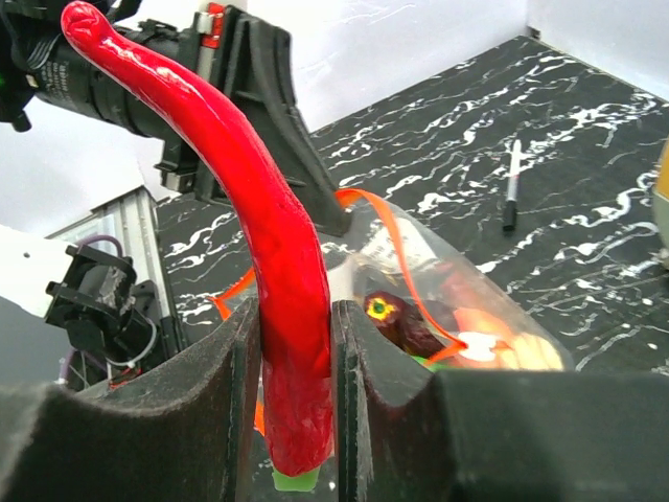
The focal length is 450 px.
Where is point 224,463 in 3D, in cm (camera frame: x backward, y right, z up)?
(-8.2, -2.0, -3.9)

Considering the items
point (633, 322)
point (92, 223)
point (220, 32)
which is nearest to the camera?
point (220, 32)

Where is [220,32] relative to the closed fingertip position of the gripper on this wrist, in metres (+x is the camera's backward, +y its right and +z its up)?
(-0.066, -0.043, 0.122)

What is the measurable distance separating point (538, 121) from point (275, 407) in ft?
2.070

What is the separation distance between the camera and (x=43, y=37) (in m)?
0.243

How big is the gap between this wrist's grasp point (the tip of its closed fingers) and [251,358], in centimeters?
3.9

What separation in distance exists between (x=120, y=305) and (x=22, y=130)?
0.215 meters

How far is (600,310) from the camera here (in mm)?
444

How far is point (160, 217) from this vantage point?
703 millimetres

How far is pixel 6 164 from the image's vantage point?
0.648 meters

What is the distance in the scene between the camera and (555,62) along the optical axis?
0.723m

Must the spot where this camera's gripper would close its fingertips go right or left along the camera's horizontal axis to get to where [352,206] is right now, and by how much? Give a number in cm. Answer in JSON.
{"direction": "right", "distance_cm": 2.2}

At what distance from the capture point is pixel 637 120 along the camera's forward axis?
60.1 cm

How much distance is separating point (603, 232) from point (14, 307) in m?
0.781

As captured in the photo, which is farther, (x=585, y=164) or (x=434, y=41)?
(x=434, y=41)

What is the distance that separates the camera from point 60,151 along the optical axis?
0.663 metres

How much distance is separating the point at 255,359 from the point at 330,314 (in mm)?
26

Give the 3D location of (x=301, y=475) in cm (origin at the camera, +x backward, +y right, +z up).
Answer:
(-15.3, -1.1, -7.7)

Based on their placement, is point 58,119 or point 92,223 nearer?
point 58,119

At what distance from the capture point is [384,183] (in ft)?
2.071

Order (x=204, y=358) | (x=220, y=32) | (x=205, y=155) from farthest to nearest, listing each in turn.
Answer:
(x=220, y=32) → (x=205, y=155) → (x=204, y=358)

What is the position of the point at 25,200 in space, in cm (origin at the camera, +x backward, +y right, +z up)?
(-70.0, -49.0, 8.0)

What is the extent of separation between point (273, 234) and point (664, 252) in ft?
1.569

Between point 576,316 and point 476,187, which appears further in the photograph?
point 476,187

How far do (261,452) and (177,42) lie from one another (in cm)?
35.7

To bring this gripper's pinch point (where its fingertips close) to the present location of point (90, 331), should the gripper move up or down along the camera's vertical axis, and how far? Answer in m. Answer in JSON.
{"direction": "down", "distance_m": 0.061}

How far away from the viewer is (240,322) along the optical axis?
0.117m
